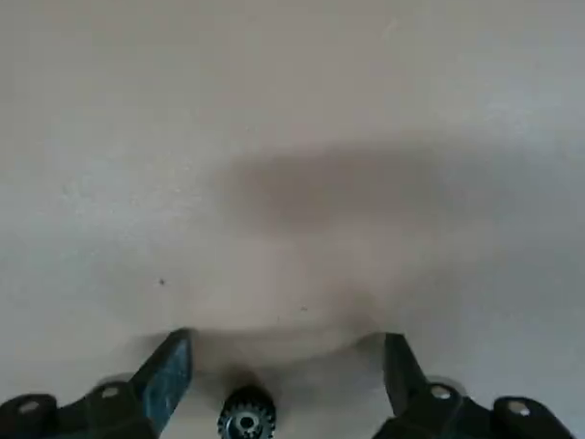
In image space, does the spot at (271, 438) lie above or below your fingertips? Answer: below
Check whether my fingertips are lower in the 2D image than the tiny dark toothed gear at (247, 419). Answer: no
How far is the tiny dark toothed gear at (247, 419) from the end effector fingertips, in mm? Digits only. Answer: 33
